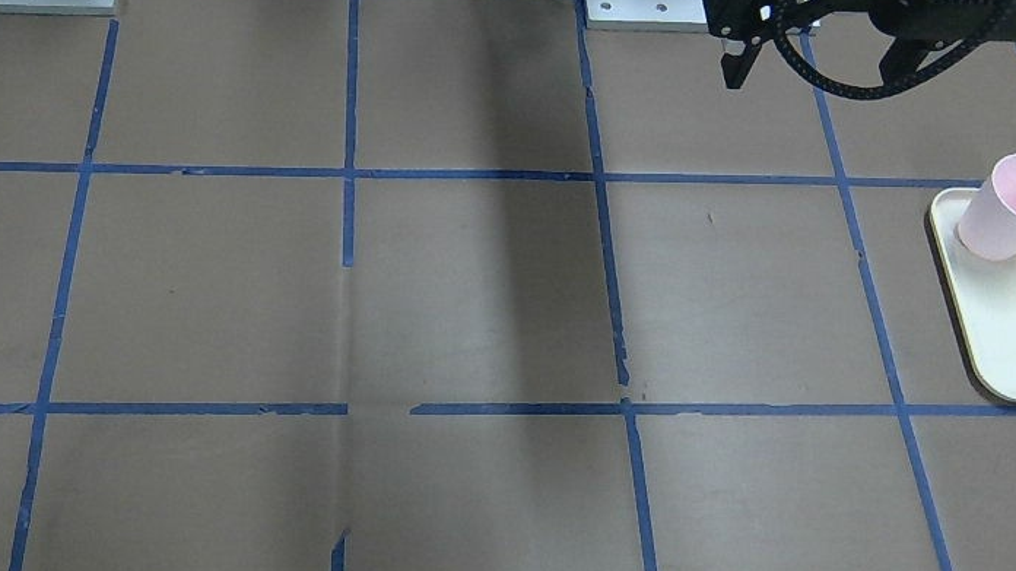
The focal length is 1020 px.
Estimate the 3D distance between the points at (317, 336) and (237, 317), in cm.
7.3
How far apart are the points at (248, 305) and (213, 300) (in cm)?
3.2
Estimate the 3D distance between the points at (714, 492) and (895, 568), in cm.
14.9
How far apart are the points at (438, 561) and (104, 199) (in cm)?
45.0
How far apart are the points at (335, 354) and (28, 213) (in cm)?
31.9
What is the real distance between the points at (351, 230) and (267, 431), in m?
0.206
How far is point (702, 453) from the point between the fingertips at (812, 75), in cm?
38.5
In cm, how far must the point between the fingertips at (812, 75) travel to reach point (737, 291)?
38.6
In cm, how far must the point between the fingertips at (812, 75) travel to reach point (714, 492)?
39.5
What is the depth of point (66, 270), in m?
0.906
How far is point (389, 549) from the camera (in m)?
0.798
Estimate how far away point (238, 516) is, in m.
0.802
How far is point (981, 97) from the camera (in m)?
1.052
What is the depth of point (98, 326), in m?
0.881
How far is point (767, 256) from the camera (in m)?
0.948
